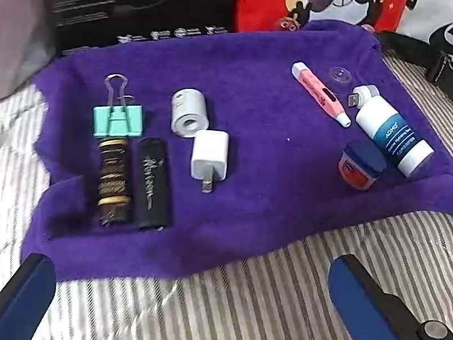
Question: With the photo rotated by one half turn, is the white charger plug at pixel [209, 157] to the left or right of the pink pen at pixel [321, 94]?
Answer: right

Question: If the white roll at pixel [189, 112] is dragged toward the white bottle at pixel [393, 136], which side of the white roll at pixel [189, 112] leads, left or right?
Answer: right

Question: If the image were displayed upside down on a monitor, which of the small blue jar at pixel [362, 166] or the pink pen at pixel [321, 94] would a viewer see further down the screen?
Answer: the pink pen

Question: Suppose the white roll at pixel [189, 112] leans over sideways onto the white bottle at pixel [393, 136]. Which side of the white roll at pixel [189, 112] should be propped, left or right, camera's view?
Answer: right

Question: To crop the pink pen at pixel [321, 94] out of the photo while keeping the small blue jar at pixel [362, 166], which edge should you trim from: top or bottom?
Answer: top

Question: To close the gap between the pink pen at pixel [321, 94] and the white charger plug at pixel [209, 157] by moving only the pink pen at pixel [321, 94], which way should the arm slide it in the image, left or right?
Answer: left

